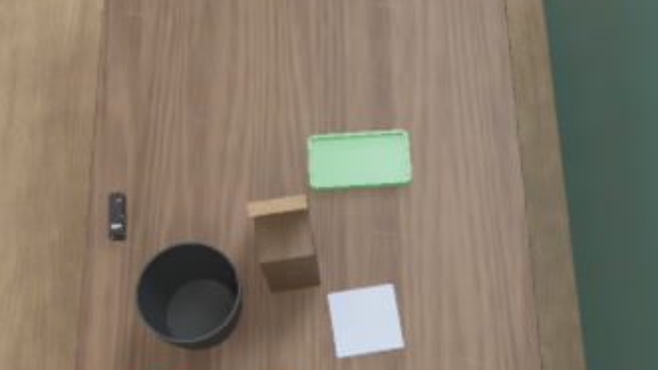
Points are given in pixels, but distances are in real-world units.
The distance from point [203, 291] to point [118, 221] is 0.146 metres.
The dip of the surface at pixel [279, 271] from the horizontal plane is 90 degrees.
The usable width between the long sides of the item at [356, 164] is 0.070 metres.
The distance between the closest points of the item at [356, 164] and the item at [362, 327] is 0.137 metres.
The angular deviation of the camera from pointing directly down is 24 degrees.
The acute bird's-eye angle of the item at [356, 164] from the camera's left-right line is 3 degrees.
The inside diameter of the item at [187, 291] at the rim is 0.119 metres.
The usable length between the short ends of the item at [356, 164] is 0.127 metres.
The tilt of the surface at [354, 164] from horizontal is 0 degrees.
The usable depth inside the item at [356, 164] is 0.008 metres.
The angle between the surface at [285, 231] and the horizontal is 0 degrees.
